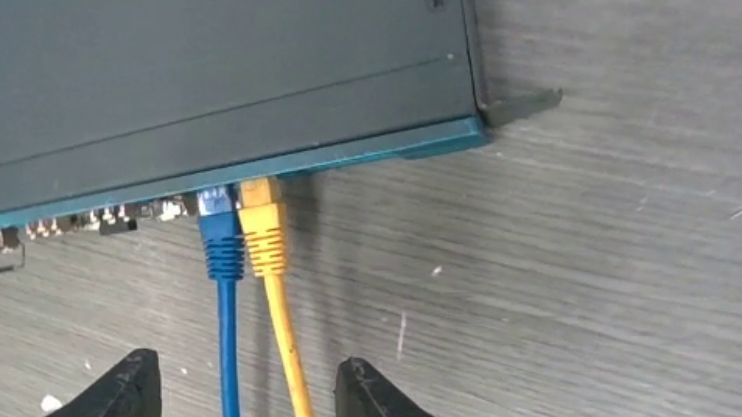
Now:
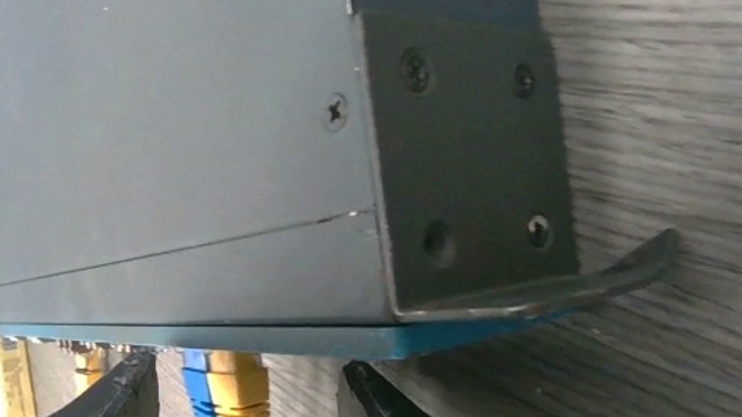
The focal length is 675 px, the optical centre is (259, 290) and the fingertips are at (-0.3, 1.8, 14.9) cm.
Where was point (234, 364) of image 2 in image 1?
[269, 195]
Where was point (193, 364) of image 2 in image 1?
[219, 210]
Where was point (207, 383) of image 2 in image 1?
[237, 218]
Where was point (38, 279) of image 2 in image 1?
out of view
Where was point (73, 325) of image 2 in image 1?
[52, 203]
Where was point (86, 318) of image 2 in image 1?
[83, 188]
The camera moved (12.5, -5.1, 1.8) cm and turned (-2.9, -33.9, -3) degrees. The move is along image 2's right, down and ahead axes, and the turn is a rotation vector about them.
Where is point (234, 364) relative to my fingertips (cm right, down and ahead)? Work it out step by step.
In image 1: (269, 195)
Lens distortion: small
Without the rotation = (269, 195) rotated by (2.9, 33.9, 3) degrees = (738, 147)
Disparity in x = 738 − 234 = 504 px
Pixels from centre = 738 − 259 = 479 px
Depth = (focal length × move right − pixels from centre × move ahead) / disparity = (675 × 12.5 − 479 × 1.8) / 504 = (8437.5 − 862.2) / 504 = 7575.3 / 504 = 15.0 cm
Right of the camera = (x − centre x) × depth / focal length = (234 − 259) × 15.0 / 675 = -0.6 cm
Down from the camera = (y − centre y) × depth / focal length = (364 − 290) × 15.0 / 675 = 1.6 cm
Offset = (right, down, depth) − fingertips = (-0.6, 1.6, 15.0) − (-0.3, 1.8, 14.9) = (-0.3, -0.2, 0.1) cm
If I closed now, would that point be between the fingertips? yes
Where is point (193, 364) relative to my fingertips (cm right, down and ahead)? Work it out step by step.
In image 1: (219, 210)
Lens distortion: small
Without the rotation = (219, 210) rotated by (2.9, 33.9, 3) degrees = (665, 168)
Disparity in x = 665 − 193 = 472 px
Pixels from centre = 665 − 259 = 406 px
Depth = (focal length × move right − pixels from centre × move ahead) / disparity = (675 × 12.5 − 406 × 1.8) / 472 = (8437.5 − 730.8) / 472 = 7706.7 / 472 = 16.3 cm
Right of the camera = (x − centre x) × depth / focal length = (193 − 259) × 16.3 / 675 = -1.6 cm
Down from the camera = (y − centre y) × depth / focal length = (364 − 290) × 16.3 / 675 = 1.8 cm
Offset = (right, down, depth) − fingertips = (-1.6, 1.8, 16.3) − (-0.3, 1.8, 14.9) = (-1.3, 0.0, 1.4) cm
If I closed now, would that point be between the fingertips? maybe
